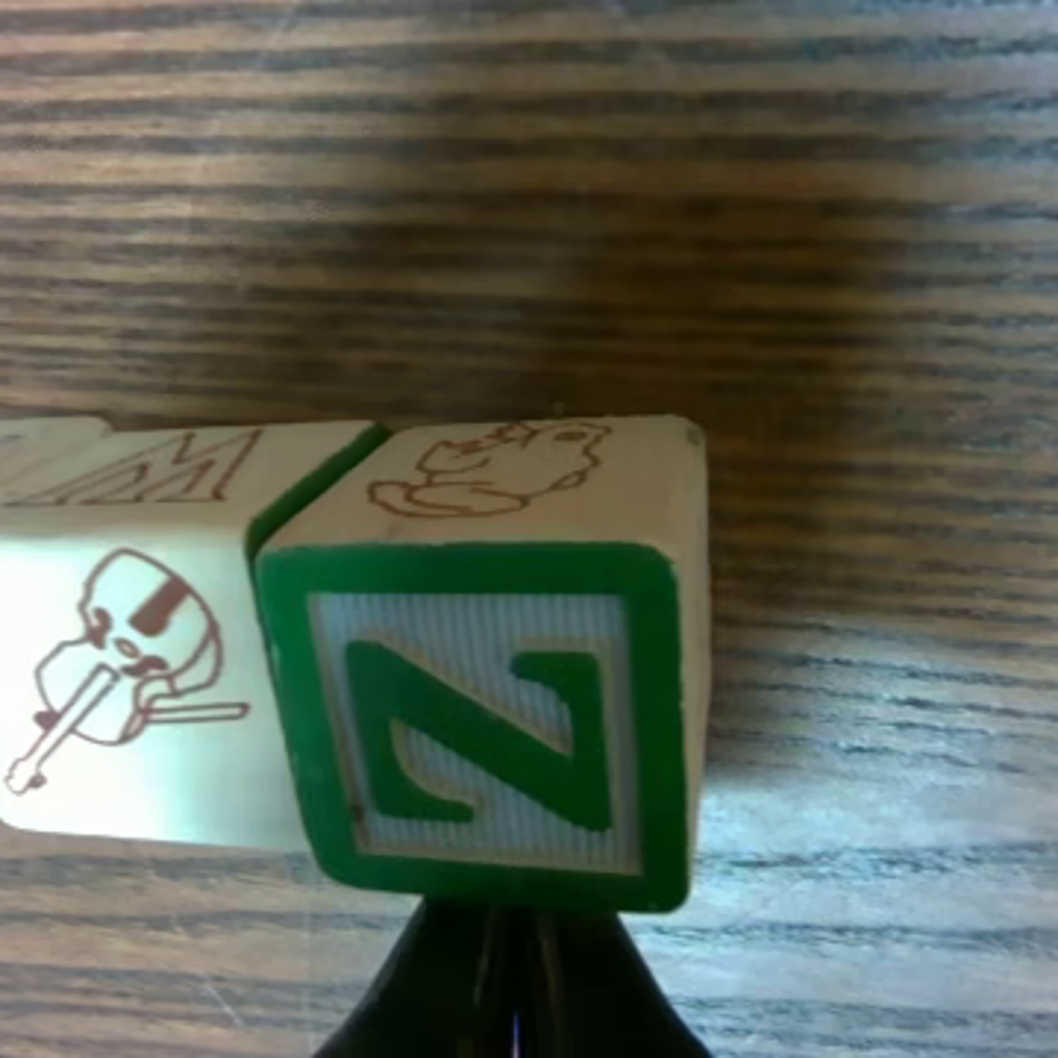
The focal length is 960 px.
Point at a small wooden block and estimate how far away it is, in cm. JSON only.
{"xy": [483, 583], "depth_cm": 6.5}
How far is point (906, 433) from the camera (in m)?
0.084
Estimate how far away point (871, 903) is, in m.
0.103
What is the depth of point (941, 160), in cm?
7.6
